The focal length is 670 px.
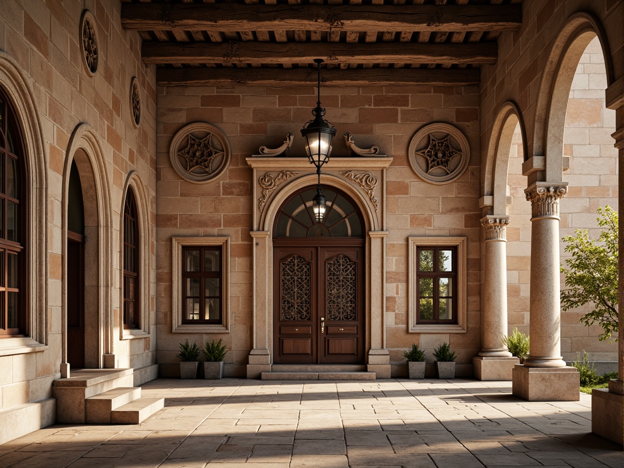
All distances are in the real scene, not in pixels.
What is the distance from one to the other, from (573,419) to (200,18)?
737 centimetres

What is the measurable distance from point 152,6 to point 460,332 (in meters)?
7.48

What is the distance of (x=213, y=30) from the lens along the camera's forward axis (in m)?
10.1

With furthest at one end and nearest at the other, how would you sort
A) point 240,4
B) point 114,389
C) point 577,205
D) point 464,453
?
point 577,205, point 240,4, point 114,389, point 464,453

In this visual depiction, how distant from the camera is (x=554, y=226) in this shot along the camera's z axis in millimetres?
8884

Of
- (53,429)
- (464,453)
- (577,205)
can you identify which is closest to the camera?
(464,453)

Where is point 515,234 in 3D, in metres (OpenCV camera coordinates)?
(3.74, 0.01, 12.38)

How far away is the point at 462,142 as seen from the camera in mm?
12376

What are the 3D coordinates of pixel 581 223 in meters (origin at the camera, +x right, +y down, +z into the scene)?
(4.86, -0.19, 12.12)

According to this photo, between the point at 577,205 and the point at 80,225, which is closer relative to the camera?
the point at 80,225

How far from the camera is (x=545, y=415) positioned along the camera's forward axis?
301 inches

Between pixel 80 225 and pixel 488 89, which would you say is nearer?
pixel 80 225

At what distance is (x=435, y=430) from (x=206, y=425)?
2.37 m

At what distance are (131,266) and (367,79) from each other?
531 centimetres

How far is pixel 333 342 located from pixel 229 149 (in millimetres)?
3993

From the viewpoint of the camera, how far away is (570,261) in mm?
11080

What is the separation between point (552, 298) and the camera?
8868 mm

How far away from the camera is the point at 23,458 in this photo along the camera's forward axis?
550 cm

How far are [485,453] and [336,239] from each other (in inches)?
270

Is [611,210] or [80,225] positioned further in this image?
[611,210]

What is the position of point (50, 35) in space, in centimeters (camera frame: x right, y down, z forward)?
(-280, -213, 721)

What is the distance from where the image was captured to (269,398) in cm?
916

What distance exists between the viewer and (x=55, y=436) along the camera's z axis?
6429 mm
